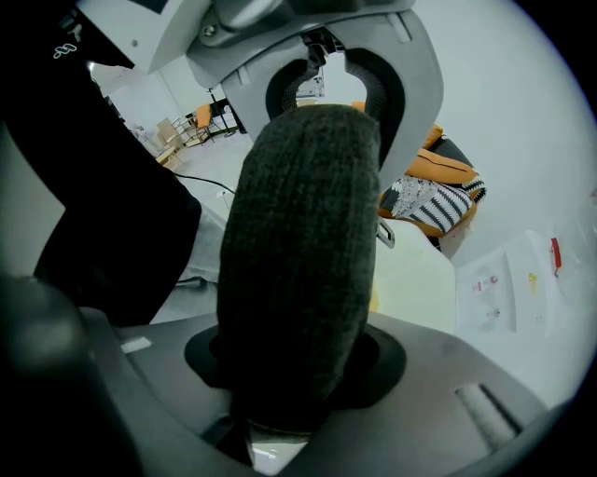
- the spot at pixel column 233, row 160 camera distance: 186.7 centimetres
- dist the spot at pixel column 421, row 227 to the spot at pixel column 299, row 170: 96.7 centimetres
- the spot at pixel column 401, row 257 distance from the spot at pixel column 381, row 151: 68.7 centimetres
